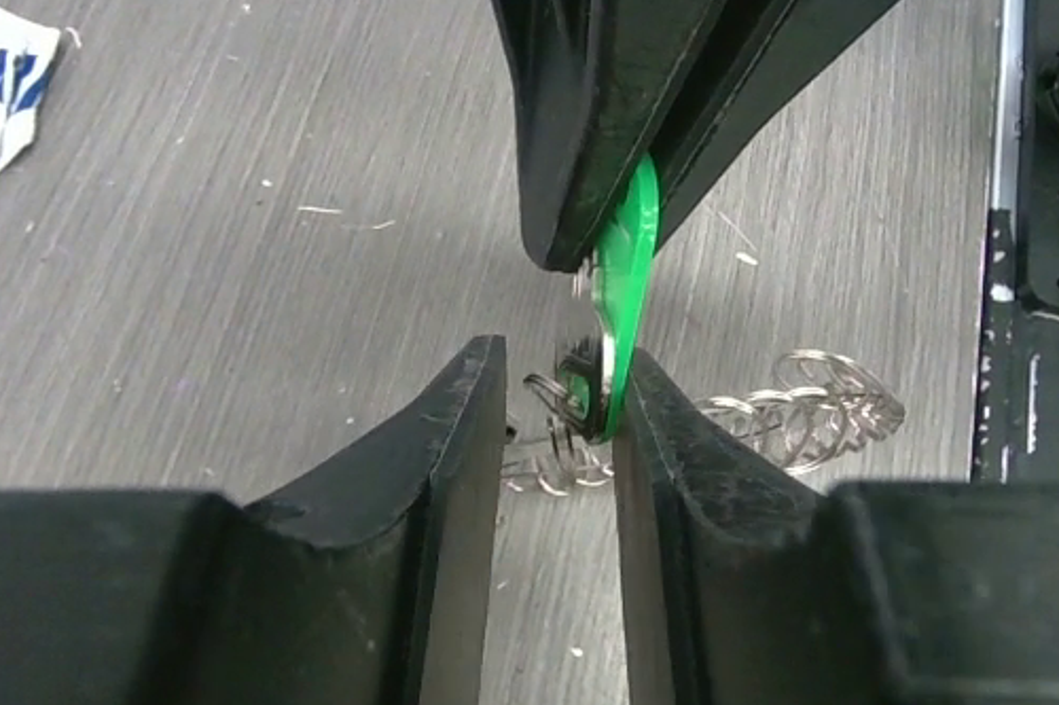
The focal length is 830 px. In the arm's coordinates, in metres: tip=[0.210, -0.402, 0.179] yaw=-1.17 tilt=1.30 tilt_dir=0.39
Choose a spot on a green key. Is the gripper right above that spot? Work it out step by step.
Green key: pixel (625, 259)
Where the gripper would land: (543, 491)
Offset right in the picture ≈ 0.009 m
Offset up in the picture ≈ 0.001 m
Picture right, in the arm's axes = (cos(yaw), sin(yaw)) = (cos(-1.17), sin(-1.17)) = (0.390, -0.921)
Picture up, in the arm's axes = (-sin(yaw), cos(yaw)) = (0.921, 0.390)
Move = offset right × picture right + offset up × picture up = 0.009 × (0.390, -0.921) + 0.001 × (0.921, 0.390) = (0.004, -0.008) m
New position = tip + move = (0.210, -0.402) + (0.004, -0.008) = (0.214, -0.410) m
Length of the move = √(0.004² + (-0.008)²) = 0.009 m
Lined up (within 0.02 m)? 0.009 < 0.02, so yes
